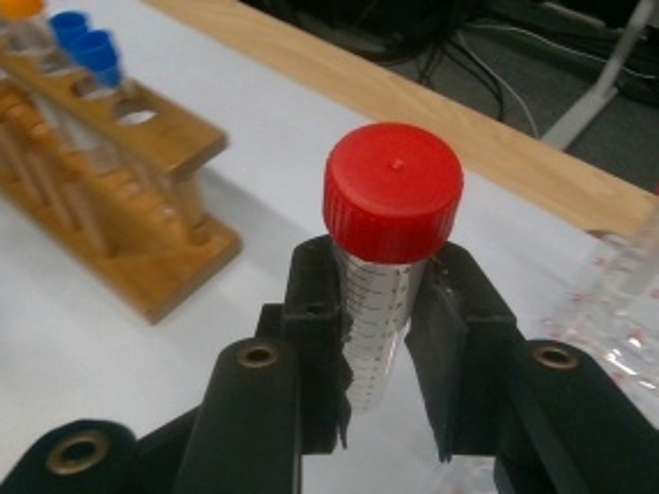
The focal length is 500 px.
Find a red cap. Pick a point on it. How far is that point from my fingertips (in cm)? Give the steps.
Where the fingertips would meet: at (367, 281), depth ≈ 11.2 cm
Red cap: at (393, 175), depth ≈ 6.2 cm
Forward = object depth - fingertip depth = 6.2 - 11.2 = -5.0 cm
Right of the fingertips ≈ -0.1 cm
Down from the fingertips ≈ -1.6 cm
Distance = √(forward² + right² + down²) = √((-5.0)² + (-0.1)² + (-1.6)²) = 5.3 cm
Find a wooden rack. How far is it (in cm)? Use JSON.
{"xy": [120, 212], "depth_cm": 28.9}
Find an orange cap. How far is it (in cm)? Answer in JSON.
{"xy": [14, 5], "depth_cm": 22.4}
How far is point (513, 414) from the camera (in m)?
0.072
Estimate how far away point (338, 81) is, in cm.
45.1
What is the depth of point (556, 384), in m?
0.064
